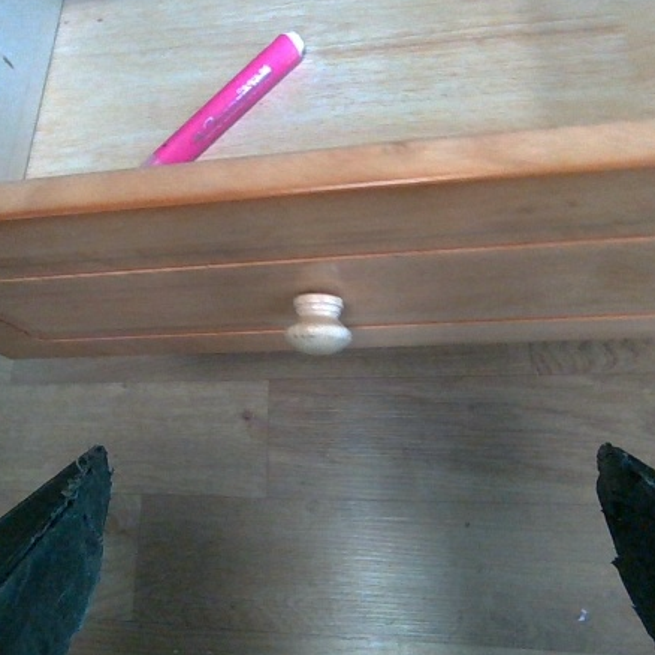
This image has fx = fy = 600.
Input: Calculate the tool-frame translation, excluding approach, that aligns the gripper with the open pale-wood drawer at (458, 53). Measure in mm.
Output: 74 millimetres to the right, then 41 millimetres up.
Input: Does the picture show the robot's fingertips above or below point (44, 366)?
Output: Below.
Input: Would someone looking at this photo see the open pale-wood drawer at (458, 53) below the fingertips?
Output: No.
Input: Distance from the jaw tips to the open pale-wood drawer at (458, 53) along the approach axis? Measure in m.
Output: About 0.252 metres.
